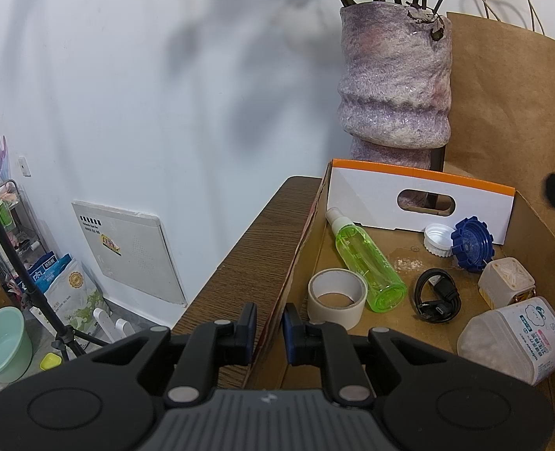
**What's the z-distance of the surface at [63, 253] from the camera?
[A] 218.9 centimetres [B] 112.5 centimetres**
B

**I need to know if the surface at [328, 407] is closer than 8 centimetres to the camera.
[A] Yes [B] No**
A

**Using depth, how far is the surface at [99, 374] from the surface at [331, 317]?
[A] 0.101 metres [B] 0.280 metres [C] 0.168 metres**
C

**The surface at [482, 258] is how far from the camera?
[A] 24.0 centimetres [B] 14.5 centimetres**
A

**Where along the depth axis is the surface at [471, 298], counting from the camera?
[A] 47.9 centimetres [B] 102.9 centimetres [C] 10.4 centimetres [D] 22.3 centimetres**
D

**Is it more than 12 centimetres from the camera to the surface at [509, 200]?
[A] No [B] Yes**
B

